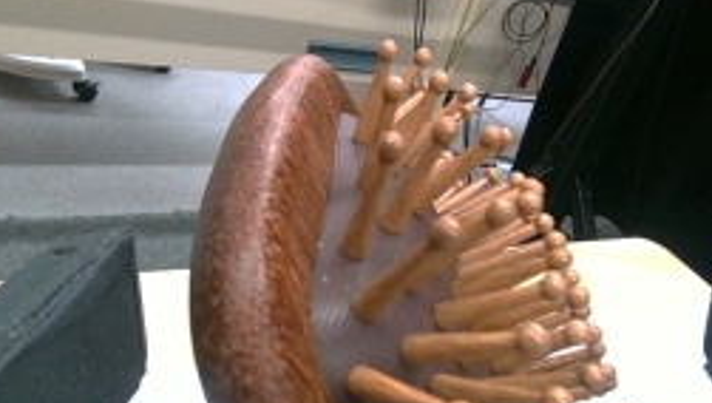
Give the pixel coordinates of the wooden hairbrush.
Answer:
(384, 341)

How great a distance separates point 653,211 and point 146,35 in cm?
120.2

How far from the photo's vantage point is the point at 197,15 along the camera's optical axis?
1.252 m

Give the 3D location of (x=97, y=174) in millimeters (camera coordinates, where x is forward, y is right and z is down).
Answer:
(1443, -603, -62)

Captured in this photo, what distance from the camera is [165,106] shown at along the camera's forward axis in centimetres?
179.4

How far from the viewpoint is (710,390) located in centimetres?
38.3

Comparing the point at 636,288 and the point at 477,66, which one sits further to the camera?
the point at 477,66

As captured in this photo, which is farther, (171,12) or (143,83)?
(143,83)

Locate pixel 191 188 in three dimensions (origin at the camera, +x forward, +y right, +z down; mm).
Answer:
(1497, -398, -30)

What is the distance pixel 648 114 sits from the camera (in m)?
1.333

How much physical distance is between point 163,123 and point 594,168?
113.0 cm

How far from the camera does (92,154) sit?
150.0 cm

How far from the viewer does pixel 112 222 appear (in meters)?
1.319

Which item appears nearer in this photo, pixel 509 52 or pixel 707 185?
pixel 707 185

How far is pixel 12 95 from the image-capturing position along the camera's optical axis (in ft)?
5.358

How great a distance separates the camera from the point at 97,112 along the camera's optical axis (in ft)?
5.481

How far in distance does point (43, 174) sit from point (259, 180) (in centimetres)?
150.1

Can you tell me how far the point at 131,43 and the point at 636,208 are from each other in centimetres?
119.8
